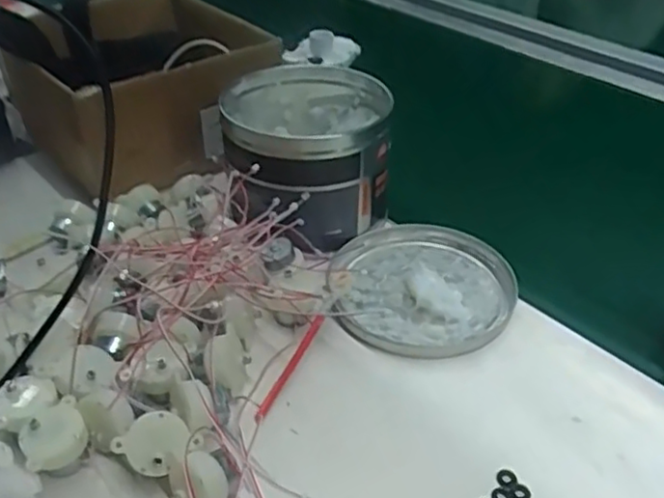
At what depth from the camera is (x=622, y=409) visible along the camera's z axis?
397mm

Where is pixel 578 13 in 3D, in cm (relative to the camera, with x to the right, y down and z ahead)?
(56.6, -54.1, 155.0)

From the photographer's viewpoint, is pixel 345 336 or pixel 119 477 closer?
pixel 119 477

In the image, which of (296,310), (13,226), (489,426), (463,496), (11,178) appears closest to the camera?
(463,496)

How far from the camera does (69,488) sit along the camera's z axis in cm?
35.4

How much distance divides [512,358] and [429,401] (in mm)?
66

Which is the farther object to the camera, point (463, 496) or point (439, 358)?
point (439, 358)

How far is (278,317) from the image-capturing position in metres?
0.45

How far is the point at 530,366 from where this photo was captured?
16.53 inches

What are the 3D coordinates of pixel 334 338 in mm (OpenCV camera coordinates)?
(2, 58, 438)

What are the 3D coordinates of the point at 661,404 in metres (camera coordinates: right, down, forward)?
(0.196, 0.093, 0.400)

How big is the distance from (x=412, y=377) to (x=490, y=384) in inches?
1.86

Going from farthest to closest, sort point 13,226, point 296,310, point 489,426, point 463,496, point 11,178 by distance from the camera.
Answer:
1. point 11,178
2. point 13,226
3. point 296,310
4. point 489,426
5. point 463,496

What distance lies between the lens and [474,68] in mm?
1398

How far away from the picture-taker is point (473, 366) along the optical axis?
424mm

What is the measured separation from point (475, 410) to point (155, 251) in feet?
0.73

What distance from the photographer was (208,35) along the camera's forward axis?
61.3cm

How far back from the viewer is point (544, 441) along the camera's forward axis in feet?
1.23

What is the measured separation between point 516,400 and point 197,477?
19.0cm

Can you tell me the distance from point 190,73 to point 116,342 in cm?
24.0

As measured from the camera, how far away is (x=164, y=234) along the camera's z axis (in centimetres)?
45.2

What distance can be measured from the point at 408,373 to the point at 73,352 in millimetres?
198
